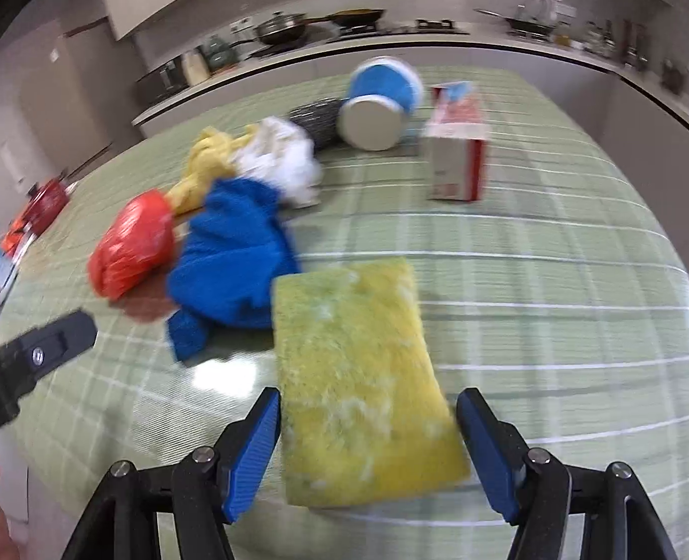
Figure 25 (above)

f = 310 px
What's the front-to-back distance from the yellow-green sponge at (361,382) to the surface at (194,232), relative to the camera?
~0.056 m.
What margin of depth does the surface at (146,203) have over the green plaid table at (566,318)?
~0.068 m.
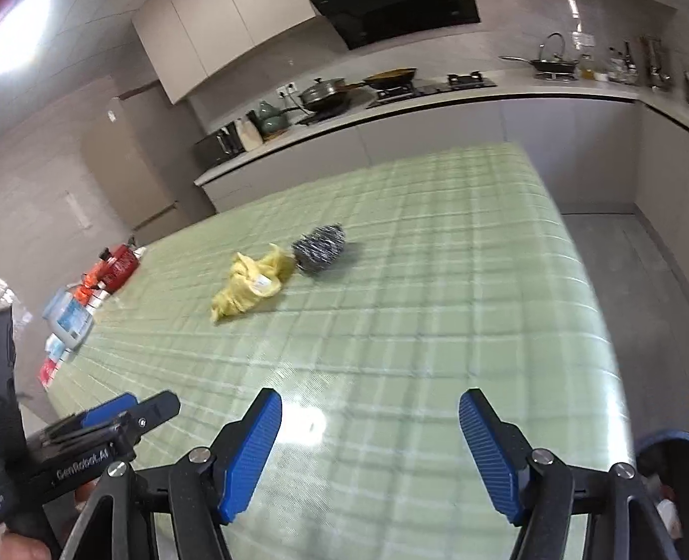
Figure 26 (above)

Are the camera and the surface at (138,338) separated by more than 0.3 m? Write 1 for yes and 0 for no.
1
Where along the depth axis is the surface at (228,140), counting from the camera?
~1.863 m.
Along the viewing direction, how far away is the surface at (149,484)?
~0.063 m.
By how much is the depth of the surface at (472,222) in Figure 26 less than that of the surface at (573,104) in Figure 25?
0.770 m.
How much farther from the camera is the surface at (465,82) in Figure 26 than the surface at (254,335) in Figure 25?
1.172 m.
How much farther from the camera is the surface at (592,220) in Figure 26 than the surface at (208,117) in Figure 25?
0.879 m.
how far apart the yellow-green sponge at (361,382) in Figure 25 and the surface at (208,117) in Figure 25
~0.571 m.
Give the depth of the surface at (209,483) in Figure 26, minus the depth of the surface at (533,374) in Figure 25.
-0.044 m.
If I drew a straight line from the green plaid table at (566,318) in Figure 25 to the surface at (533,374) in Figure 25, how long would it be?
~0.036 m.
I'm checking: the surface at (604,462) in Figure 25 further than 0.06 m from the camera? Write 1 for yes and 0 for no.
1
